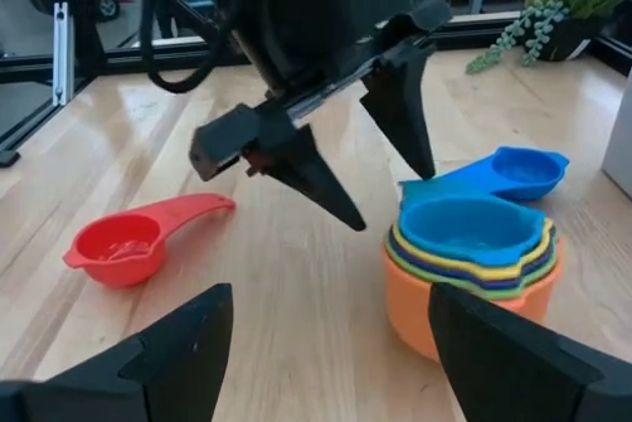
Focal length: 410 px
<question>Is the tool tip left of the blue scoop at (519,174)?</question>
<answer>Yes</answer>
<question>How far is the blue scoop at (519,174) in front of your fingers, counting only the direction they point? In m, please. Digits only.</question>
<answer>0.228</answer>
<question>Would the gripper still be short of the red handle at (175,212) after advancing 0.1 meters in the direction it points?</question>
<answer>Yes</answer>
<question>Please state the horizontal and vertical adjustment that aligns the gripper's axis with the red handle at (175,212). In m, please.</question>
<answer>left: 0.096 / down: 0.040</answer>
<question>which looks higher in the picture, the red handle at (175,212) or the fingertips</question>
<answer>The red handle at (175,212)</answer>
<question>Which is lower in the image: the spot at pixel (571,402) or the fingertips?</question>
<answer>The spot at pixel (571,402)</answer>
